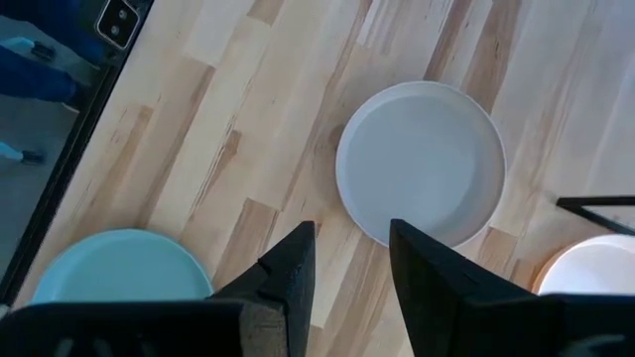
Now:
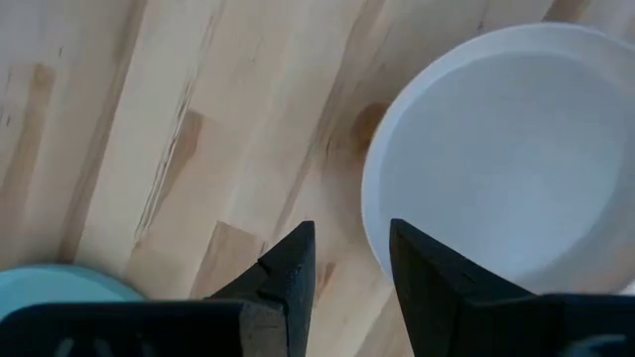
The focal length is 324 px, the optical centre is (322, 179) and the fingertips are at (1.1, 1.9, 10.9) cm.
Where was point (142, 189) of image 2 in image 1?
[197, 181]
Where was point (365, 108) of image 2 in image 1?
[335, 127]
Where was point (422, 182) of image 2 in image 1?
[371, 170]
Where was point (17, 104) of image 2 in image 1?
[125, 130]
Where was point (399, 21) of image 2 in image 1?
[350, 81]
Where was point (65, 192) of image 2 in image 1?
[146, 183]
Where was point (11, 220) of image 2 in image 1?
[105, 203]
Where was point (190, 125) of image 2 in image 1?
[233, 138]
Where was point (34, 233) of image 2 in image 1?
[120, 211]
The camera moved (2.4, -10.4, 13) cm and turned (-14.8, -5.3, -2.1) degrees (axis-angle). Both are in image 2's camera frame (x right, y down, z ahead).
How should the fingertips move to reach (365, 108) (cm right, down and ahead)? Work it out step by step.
Match in image 1: (335, 127)
Lens distortion: small
With the camera's turn undone = (335, 127) rotated by (14.8, 5.3, 2.1) degrees = (371, 36)
Disparity in y = 36 - 108 = -72 px
Pixels from centre = 36 - 179 = -143 px
Depth = (focal length * move down - pixels from centre * move ahead) / disparity = (324 * (-10.4) - (-143) * 13) / (-72) = (-3369.6 - (-1859)) / (-72) = -1510.6 / (-72) = 21.0 cm
Right of the camera = (x - centre x) * depth / focal length = (365 - 322) * 21.0 / 324 = 2.8 cm
Down from the camera = (y - centre y) * depth / focal length = (108 - 179) * 21.0 / 324 = -4.6 cm
From the fingertips = (right, down, depth) - fingertips = (2.8, -4.6, 21.0) - (1.1, 1.9, 10.9) = (1.7, -6.5, 10.1) cm
If I closed now, would that point be between the fingertips? no
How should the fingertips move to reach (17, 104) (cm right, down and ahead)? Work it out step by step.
Match in image 1: (125, 130)
Lens distortion: small
With the camera's turn undone = (125, 130) rotated by (14.8, 5.3, 2.1) degrees = (154, 37)
Disparity in x = 154 - 17 = 137 px
Pixels from centre = 154 - 322 = -168 px
Depth = (focal length * move right - pixels from centre * move ahead) / disparity = (324 * 2.4 - (-168) * 13) / 137 = (777.6 - (-2184)) / 137 = 2961.6 / 137 = 21.6 cm
Right of the camera: about -20.6 cm
Down from the camera: about -5.0 cm
From the fingertips = (right, down, depth) - fingertips = (-20.6, -5.0, 21.6) - (1.1, 1.9, 10.9) = (-21.7, -6.9, 10.7) cm
If I closed now, would that point be between the fingertips? no
